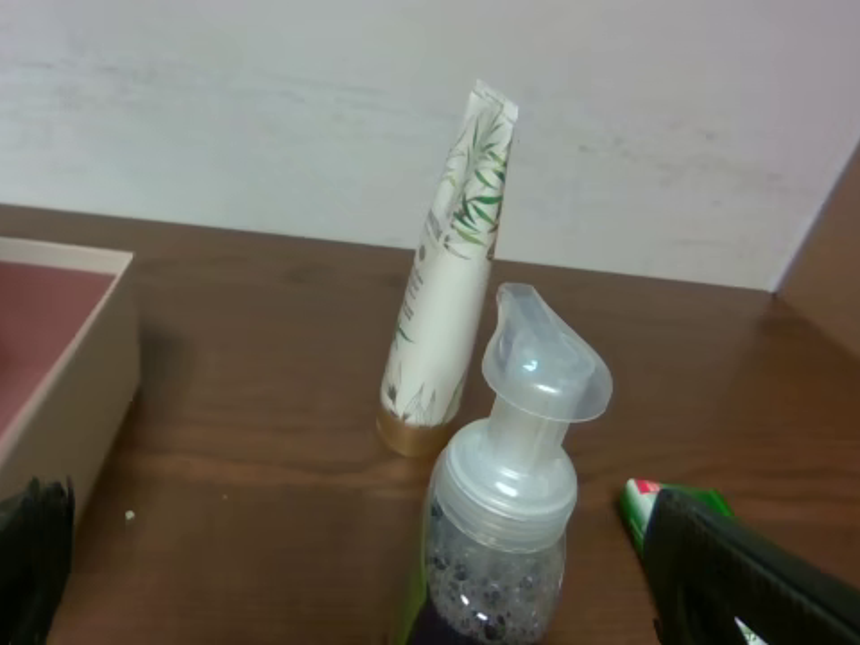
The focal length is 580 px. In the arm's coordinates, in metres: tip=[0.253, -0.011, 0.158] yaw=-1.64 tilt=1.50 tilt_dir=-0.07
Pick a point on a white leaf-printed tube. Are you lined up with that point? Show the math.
White leaf-printed tube: at (423, 382)
Where the gripper would land if lowered vertically: below the picture
Gap right in the picture ≈ 0.046 m
Gap up in the picture ≈ 0.203 m
Picture right, in the arm's axes = (cos(yaw), sin(yaw)) = (cos(-1.64), sin(-1.64)) = (-0.069, -0.998)
Picture up, in the arm's axes = (-sin(yaw), cos(yaw)) = (0.998, -0.069)
Move = gap right × picture right + gap up × picture up = 0.046 × (-0.069, -0.998) + 0.203 × (0.998, -0.069) = (0.199, -0.060) m
Goal = tip + move = (0.253, -0.011) + (0.199, -0.060) = (0.452, -0.071) m
Distance to move = √(0.199² + (-0.060)²) = 0.208 m
Lined up (within 0.02 m)? 0.208 ≥ 0.02, so no
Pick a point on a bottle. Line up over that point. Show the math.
Bottle: at (502, 484)
Where the gripper would land if lowered vertically: below the picture
Gap right in the picture ≈ 0.046 m
Gap up in the picture ≈ 0.056 m
Picture right, in the arm's axes = (cos(yaw), sin(yaw)) = (cos(-1.64), sin(-1.64)) = (-0.069, -0.998)
Picture up, in the arm's axes = (-sin(yaw), cos(yaw)) = (0.998, -0.069)
Move = gap right × picture right + gap up × picture up = 0.046 × (-0.069, -0.998) + 0.056 × (0.998, -0.069) = (0.053, -0.050) m
Goal = tip + move = (0.253, -0.011) + (0.053, -0.050) = (0.306, -0.061) m
Distance to move = √(0.053² + (-0.050)²) = 0.073 m
Lined up before moving (within 0.02 m)? 0.073 ≥ 0.02, so no
